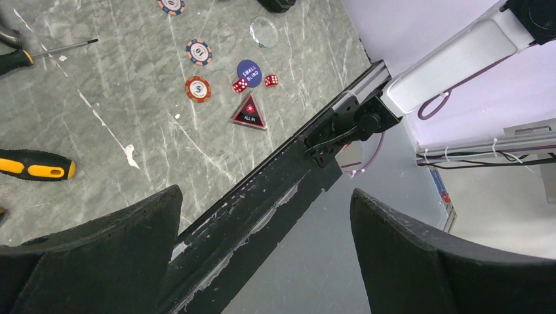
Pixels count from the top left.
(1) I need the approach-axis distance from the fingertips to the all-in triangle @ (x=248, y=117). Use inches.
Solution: Roughly 10 in ahead of the tips.
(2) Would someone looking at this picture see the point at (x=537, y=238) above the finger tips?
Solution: No.
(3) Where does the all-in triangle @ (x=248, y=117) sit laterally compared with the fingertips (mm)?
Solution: Looks like 44 mm left.
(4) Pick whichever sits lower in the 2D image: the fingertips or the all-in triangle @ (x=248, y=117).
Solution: In the 2D image, the fingertips appear lower than the all-in triangle @ (x=248, y=117).
